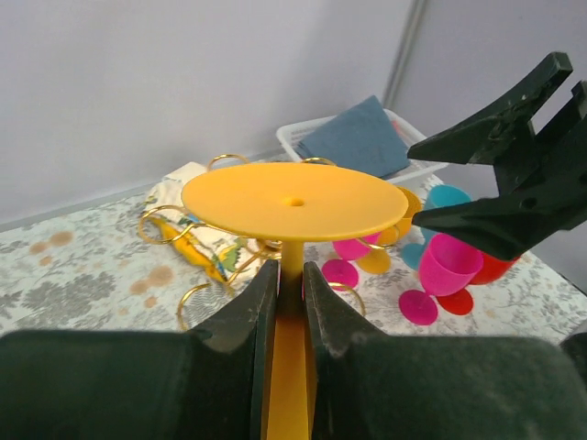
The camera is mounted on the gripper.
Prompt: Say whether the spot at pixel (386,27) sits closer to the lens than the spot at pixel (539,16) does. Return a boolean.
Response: false

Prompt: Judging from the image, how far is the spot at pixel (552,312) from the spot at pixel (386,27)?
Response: 0.750 m

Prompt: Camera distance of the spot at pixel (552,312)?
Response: 0.688 m

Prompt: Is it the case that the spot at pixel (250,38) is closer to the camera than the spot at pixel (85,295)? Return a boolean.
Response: false

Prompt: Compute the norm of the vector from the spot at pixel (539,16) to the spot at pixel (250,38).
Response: 0.572 m

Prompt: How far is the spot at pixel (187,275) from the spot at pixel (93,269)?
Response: 0.170 m

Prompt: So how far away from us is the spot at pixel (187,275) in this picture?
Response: 0.657 m

